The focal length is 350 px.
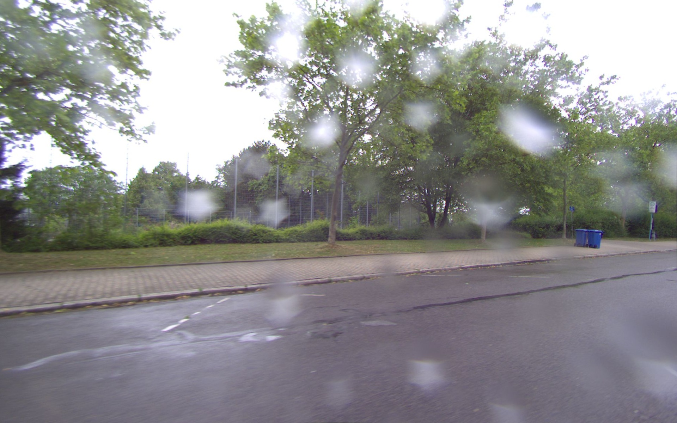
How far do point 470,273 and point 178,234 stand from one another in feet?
36.7

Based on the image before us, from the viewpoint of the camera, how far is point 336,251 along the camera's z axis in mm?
13204

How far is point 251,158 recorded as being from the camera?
5439cm

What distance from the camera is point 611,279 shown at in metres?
9.07

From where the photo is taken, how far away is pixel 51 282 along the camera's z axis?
276 inches

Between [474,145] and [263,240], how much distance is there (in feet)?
39.8

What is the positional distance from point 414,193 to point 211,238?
12.2 m

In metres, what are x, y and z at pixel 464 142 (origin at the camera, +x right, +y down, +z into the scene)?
(7.28, -4.01, 20.38)

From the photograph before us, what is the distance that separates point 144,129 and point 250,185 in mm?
34183

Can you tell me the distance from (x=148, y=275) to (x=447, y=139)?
17.7m

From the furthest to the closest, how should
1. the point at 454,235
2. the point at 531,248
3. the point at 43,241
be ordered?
the point at 454,235, the point at 531,248, the point at 43,241

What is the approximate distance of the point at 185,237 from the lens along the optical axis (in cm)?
1419

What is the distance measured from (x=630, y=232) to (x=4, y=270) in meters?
43.8

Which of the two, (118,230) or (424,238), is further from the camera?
(424,238)

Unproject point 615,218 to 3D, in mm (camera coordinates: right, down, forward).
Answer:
(25416, 337, 32117)

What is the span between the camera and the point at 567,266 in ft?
38.5

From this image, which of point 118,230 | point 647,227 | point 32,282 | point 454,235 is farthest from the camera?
point 647,227

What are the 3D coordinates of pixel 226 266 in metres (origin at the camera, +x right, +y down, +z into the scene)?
(-3.16, 1.39, 9.58)

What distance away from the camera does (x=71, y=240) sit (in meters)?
11.3

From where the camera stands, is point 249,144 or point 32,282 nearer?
point 32,282

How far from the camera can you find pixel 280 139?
15021 millimetres

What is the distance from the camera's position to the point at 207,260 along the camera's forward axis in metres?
10.4

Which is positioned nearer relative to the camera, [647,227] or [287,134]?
[287,134]
